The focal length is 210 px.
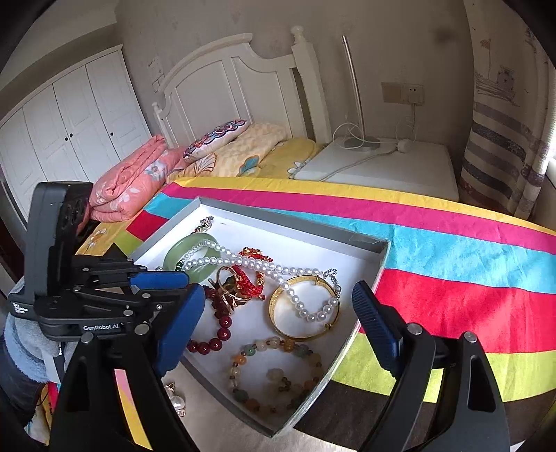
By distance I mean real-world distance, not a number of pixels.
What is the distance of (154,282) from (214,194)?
0.249 m

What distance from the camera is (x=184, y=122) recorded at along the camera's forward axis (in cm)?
139.8

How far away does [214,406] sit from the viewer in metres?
0.119

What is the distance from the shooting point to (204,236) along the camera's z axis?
255 millimetres

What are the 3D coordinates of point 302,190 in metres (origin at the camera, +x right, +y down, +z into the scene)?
(0.034, -0.060, 0.321)

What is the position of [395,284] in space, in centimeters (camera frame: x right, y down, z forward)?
(10.2, 4.8, 16.4)

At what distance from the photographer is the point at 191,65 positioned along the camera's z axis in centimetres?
97.4

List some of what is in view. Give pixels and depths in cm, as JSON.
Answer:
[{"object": "white nightstand", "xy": [382, 167], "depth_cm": 59.7}, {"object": "pearl earring", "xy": [177, 399], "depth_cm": 12.3}, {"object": "striped cloth", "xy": [451, 250], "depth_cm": 16.6}]

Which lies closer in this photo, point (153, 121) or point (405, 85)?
point (405, 85)

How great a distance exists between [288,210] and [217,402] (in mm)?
243

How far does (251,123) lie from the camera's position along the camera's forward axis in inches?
42.98

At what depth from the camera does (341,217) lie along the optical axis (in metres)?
0.252

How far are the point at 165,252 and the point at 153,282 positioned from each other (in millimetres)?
117

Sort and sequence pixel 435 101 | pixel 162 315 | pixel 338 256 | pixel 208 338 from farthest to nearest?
pixel 435 101, pixel 338 256, pixel 208 338, pixel 162 315

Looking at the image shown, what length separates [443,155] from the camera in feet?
1.894

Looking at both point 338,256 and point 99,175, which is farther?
point 99,175

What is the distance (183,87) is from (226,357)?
161.6cm

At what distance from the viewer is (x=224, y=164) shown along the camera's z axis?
2.692ft
